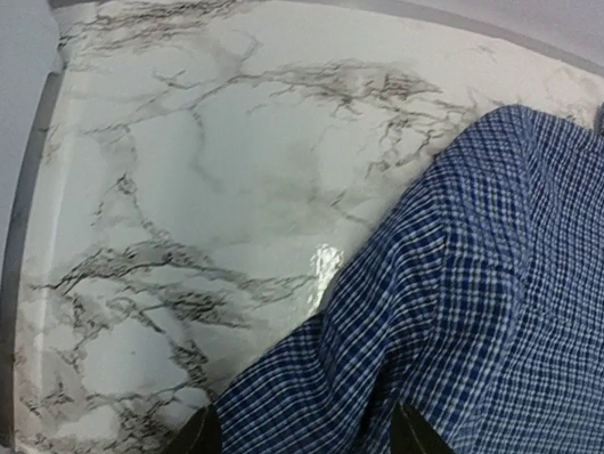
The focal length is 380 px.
the surface at (495, 1) observed depth - 25.0 centimetres
the surface at (437, 251) observed depth - 15.8 centimetres
the surface at (409, 276) observed depth - 15.7 centimetres
the surface at (229, 159) observed depth - 20.7 centimetres
